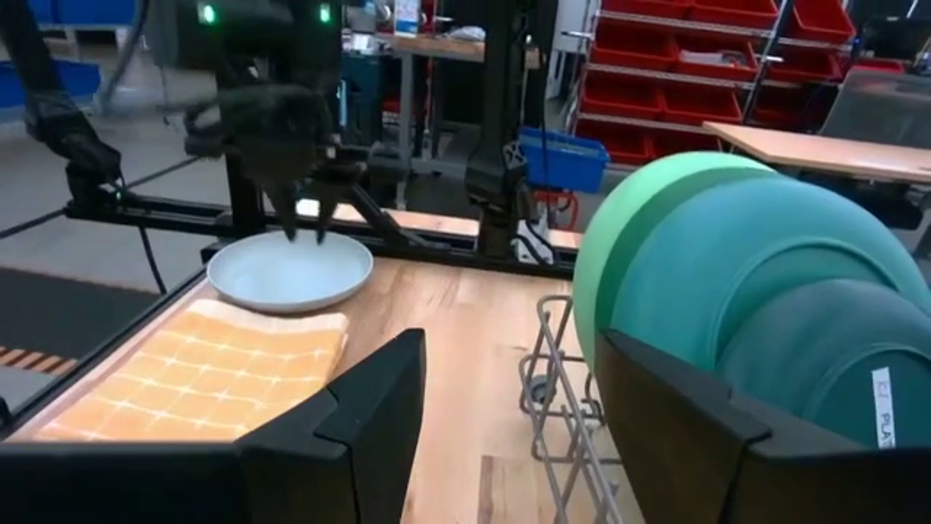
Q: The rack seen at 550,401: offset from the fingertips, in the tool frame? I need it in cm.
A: In the end effector's own frame, reaching the rack seen at 550,401 takes a move of 6.4 cm right, 21.3 cm down and 26.5 cm forward.
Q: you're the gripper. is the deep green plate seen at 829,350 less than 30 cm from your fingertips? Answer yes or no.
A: yes
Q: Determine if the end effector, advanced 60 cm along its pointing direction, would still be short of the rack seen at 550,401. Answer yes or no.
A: no
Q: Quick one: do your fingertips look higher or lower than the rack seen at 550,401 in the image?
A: The fingertips are higher in the image.
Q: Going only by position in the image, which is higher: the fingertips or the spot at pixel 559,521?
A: The fingertips are higher in the image.
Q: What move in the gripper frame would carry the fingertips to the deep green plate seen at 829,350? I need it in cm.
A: Shift 17.4 cm right, 6.8 cm down and 11.2 cm forward.
